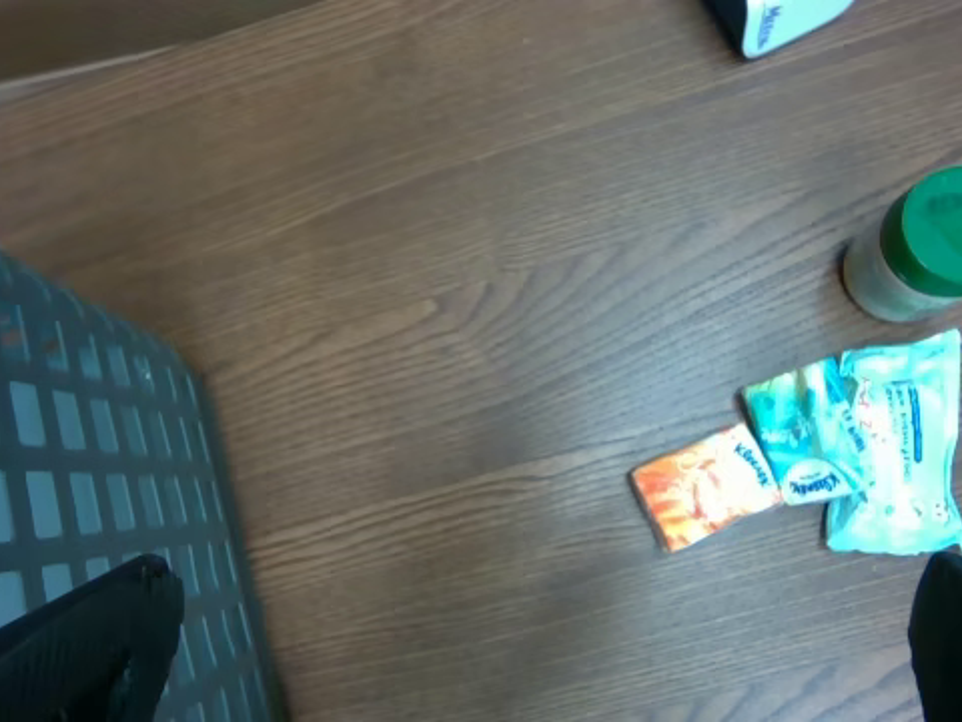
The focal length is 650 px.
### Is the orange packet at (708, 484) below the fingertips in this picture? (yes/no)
No.

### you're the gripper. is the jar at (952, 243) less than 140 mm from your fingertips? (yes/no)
No.

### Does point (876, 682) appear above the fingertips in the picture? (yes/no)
No.

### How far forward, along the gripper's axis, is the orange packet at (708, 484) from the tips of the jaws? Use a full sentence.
Ignoring sideways offset, the orange packet at (708, 484) is ahead of the fingertips along the approach axis by 235 mm.

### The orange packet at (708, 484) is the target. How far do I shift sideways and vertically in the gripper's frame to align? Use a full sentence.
In the end effector's frame, pointing the fingers straight at the orange packet at (708, 484) calls for a shift of 106 mm right and 156 mm down.

